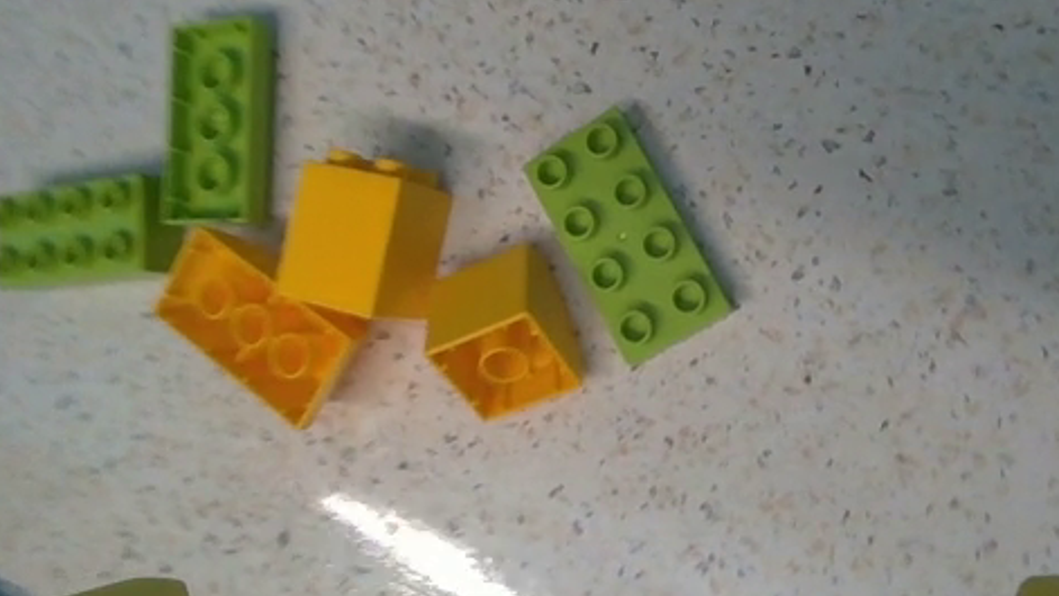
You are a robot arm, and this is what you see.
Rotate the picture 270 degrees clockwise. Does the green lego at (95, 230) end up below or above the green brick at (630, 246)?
below
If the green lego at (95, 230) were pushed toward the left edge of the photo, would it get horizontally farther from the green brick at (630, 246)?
yes
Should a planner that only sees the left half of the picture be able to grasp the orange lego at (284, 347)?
yes
